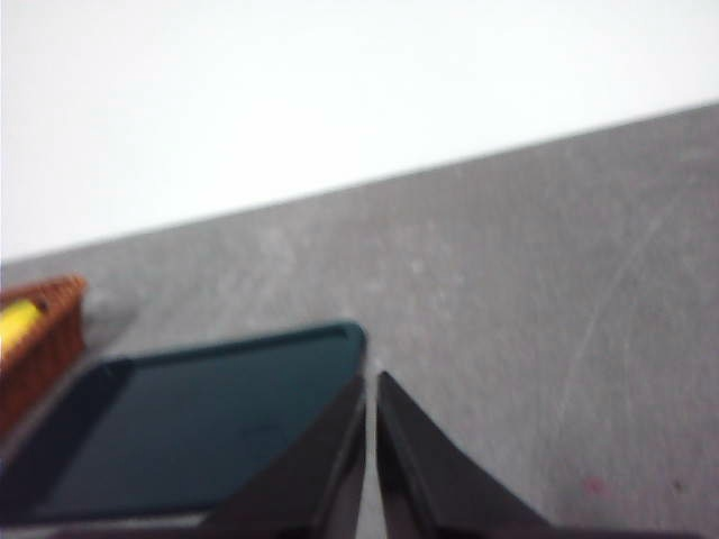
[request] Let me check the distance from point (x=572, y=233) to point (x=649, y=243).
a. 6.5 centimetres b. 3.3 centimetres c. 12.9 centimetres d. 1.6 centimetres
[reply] a
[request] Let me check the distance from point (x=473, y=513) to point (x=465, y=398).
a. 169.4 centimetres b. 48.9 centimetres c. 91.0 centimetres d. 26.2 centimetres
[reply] d
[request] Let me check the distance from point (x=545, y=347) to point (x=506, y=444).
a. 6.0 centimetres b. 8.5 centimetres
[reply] b
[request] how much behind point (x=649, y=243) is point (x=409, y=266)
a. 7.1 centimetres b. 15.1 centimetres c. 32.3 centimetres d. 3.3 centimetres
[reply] a
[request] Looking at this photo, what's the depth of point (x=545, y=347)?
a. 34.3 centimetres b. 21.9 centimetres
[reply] a
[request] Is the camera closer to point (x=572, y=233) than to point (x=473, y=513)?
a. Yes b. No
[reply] b
